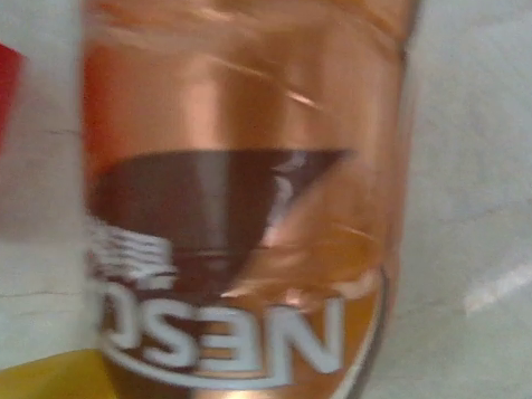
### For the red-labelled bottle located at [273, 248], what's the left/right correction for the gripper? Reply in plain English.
About 10 mm to the left, I think.

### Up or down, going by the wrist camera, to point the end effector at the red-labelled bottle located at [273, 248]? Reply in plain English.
Nudge it up.

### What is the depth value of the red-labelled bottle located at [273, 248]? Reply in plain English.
Estimated at 73 mm.

